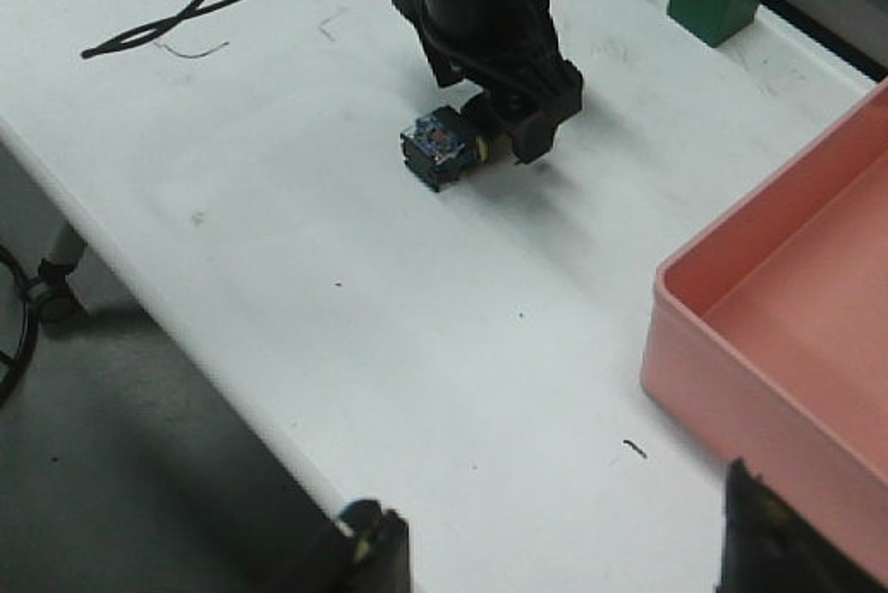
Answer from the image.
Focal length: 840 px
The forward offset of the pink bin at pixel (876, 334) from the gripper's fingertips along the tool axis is 370 millimetres.
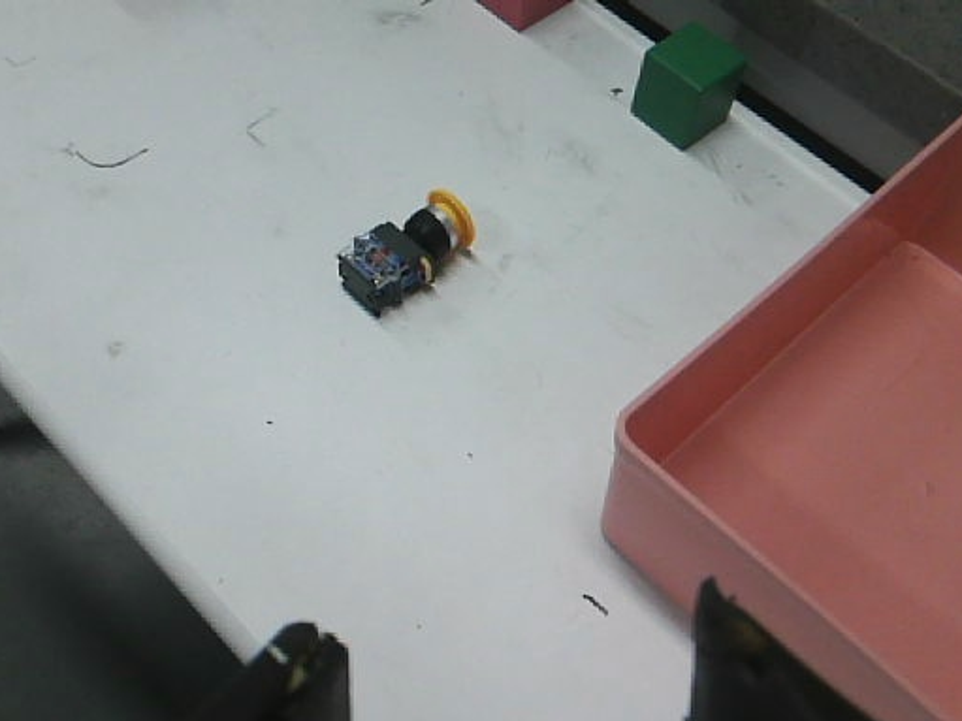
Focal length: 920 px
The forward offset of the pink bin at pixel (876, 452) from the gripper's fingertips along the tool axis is 373 millimetres.
